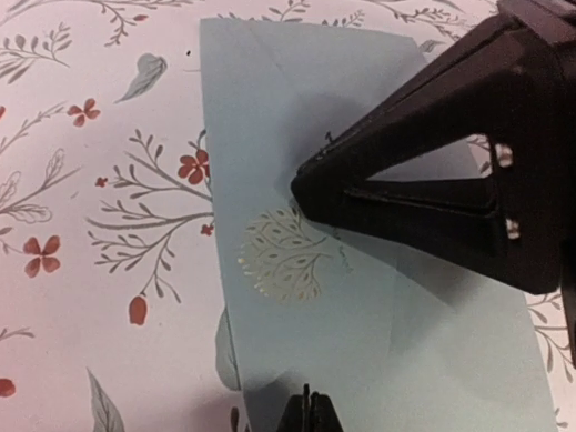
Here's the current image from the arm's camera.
Taking 23 centimetres as the threshold, is the spot at pixel x=250, y=10 beyond it from the camera? (Y/N)
=> N
Please report the distance between the lens and the spot at pixel x=253, y=381. I need it in centimeters.
=> ~9.8 centimetres
Quick check: how far is the spot at pixel x=280, y=349 from the spot at pixel x=220, y=53? I need it in centimeters.
=> ~11.7 centimetres
Camera-to-spot at pixel x=307, y=324 range? I need it in centimeters.
=> ~10.8 centimetres
In the actual world, the spot at pixel x=307, y=324 is how far from the spot at pixel x=250, y=10? I need it in centimeters.
=> ~14.3 centimetres
If I'm looking through this camera, how far away is the spot at pixel x=220, y=53? I need it in centimeters.
=> ~14.6 centimetres
The spot at pixel x=280, y=349 or the spot at pixel x=326, y=121: which one is nearer the camera?
=> the spot at pixel x=280, y=349
